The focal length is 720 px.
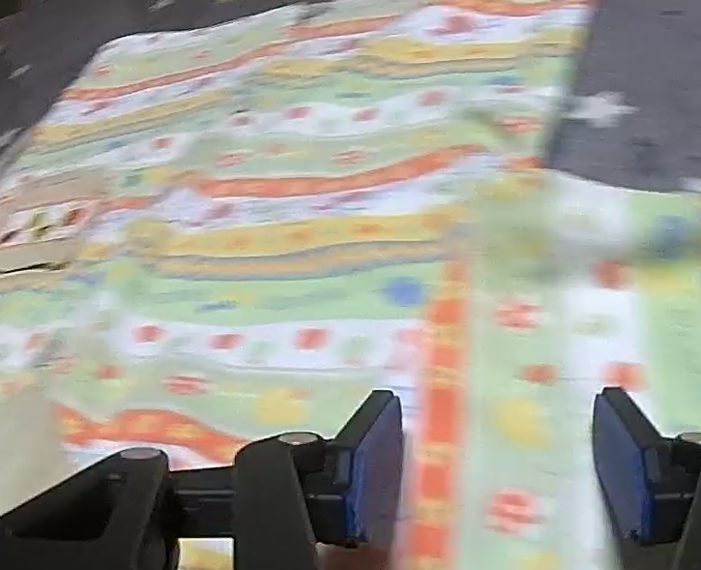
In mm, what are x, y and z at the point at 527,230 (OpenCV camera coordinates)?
(50, -15, 197)

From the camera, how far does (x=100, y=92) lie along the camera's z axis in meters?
0.435

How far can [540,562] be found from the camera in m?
0.142

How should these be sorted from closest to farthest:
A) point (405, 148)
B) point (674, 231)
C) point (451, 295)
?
point (674, 231), point (451, 295), point (405, 148)

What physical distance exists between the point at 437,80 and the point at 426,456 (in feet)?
0.606

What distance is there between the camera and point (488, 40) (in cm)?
30.8

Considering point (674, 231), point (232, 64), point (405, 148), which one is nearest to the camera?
point (674, 231)

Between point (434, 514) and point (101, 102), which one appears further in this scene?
point (101, 102)

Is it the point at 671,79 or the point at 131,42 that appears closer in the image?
the point at 671,79

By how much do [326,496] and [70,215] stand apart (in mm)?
280

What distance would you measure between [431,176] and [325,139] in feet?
0.237

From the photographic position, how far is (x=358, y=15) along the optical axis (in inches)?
14.97

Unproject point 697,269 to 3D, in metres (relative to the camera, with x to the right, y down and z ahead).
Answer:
(0.095, -0.003, 0.182)

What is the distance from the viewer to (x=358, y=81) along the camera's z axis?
323 millimetres

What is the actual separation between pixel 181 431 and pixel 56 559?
138 mm

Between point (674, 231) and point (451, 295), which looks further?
point (451, 295)

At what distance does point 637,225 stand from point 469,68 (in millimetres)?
139

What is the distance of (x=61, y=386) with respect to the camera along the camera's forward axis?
9.10 inches

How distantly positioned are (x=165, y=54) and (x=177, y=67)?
0.026 meters

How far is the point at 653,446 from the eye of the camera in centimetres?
10.2

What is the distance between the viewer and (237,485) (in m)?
0.091

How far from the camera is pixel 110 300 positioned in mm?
260

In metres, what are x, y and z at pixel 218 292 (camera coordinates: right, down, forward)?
(-0.047, 0.003, 0.251)
